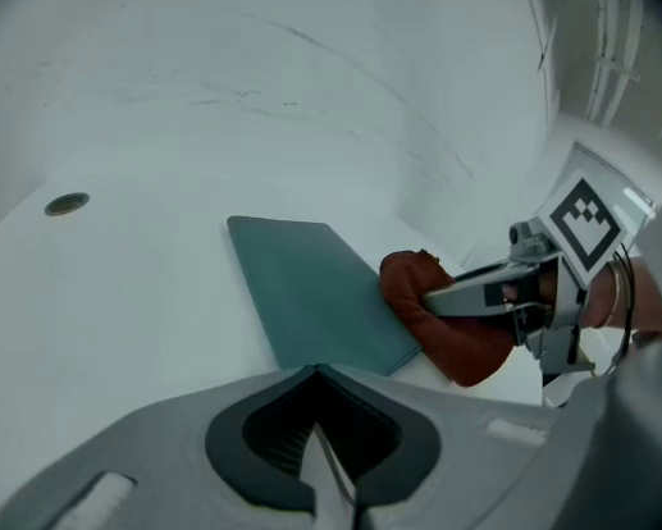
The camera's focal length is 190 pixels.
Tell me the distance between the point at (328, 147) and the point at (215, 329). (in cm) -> 42.2 cm
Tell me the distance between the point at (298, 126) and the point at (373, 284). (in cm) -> 34.0 cm
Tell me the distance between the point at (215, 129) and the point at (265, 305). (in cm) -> 32.7 cm
